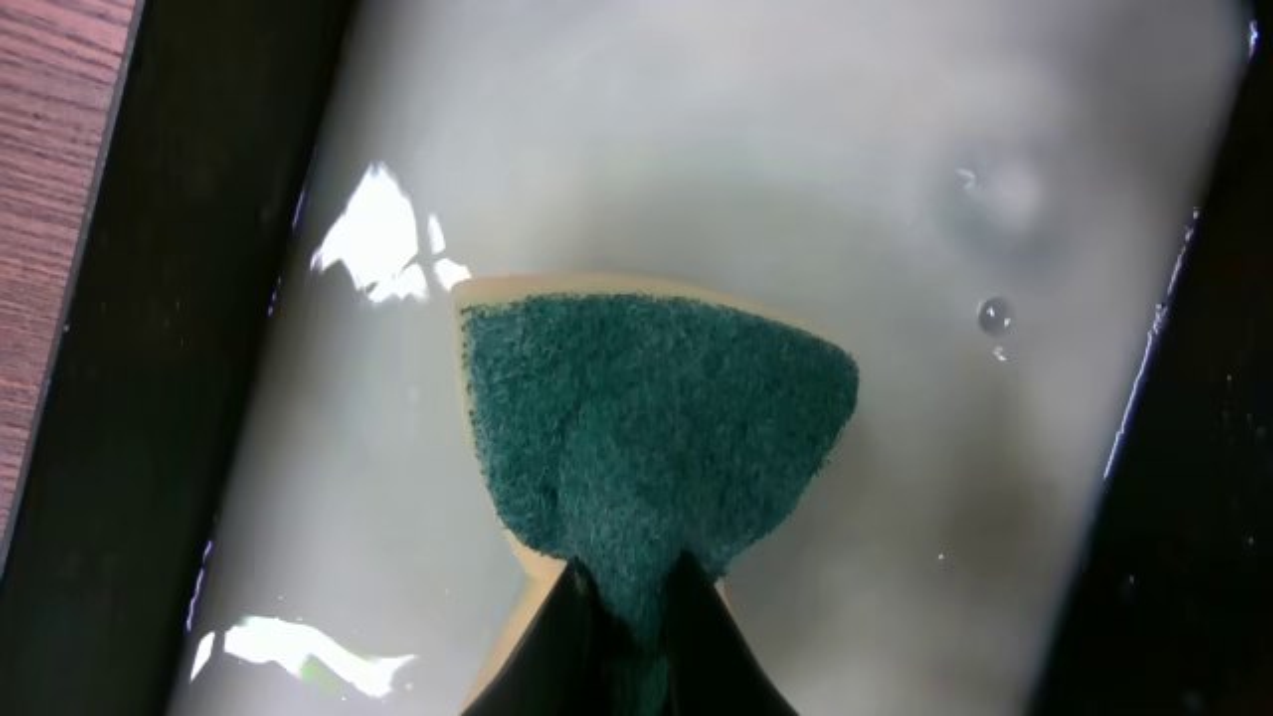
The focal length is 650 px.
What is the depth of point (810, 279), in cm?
12.8
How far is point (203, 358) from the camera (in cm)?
10.9
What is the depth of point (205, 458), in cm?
11.6
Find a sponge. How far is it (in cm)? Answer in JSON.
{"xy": [661, 400], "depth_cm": 9.3}
